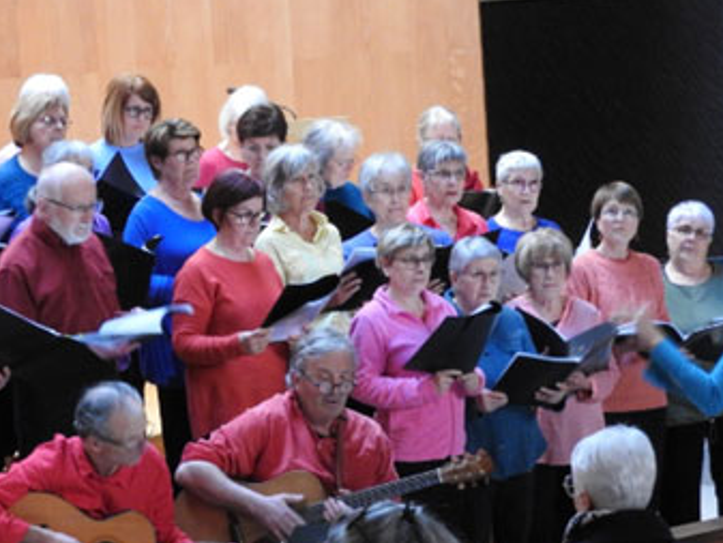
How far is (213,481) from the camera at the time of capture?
867 cm

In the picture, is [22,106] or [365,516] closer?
[365,516]

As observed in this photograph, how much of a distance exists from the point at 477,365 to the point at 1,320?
233 centimetres

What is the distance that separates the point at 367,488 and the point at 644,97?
425 inches

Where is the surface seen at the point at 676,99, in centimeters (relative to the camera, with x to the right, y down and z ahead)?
(178, -97, 1928)

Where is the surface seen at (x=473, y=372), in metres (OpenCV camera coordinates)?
(0.31, 0.28, 9.57)

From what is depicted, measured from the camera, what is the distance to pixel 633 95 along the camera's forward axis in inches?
769

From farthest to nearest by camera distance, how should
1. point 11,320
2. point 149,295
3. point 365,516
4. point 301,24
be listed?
point 301,24
point 149,295
point 11,320
point 365,516

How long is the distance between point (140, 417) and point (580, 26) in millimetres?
11741

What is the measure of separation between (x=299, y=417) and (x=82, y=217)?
78 cm

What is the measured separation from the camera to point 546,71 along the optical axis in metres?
19.9

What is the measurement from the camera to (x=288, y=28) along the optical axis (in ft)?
47.3

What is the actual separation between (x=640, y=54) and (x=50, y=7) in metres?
6.16

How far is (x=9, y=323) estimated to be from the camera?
782 cm

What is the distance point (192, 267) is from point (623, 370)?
6.19ft

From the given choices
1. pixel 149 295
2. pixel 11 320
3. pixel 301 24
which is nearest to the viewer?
pixel 11 320

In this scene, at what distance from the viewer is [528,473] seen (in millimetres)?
9931

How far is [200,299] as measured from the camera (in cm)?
912

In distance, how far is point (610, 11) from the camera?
19.5 m

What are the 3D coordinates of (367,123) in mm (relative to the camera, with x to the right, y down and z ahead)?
(28, -633, 14584)

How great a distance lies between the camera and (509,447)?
9.83 meters

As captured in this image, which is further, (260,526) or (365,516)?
(260,526)

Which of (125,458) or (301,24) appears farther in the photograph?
(301,24)
